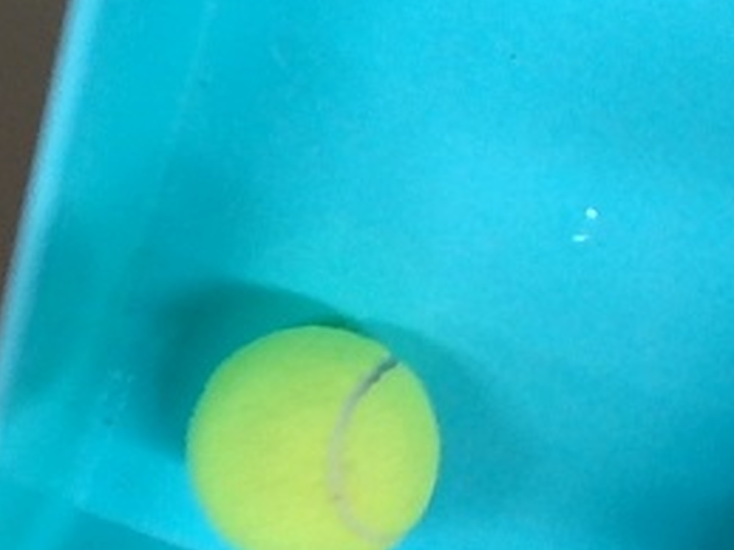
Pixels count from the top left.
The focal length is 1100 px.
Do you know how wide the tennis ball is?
Approx. 0.064 meters.
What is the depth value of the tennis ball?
Approx. 0.272 meters.
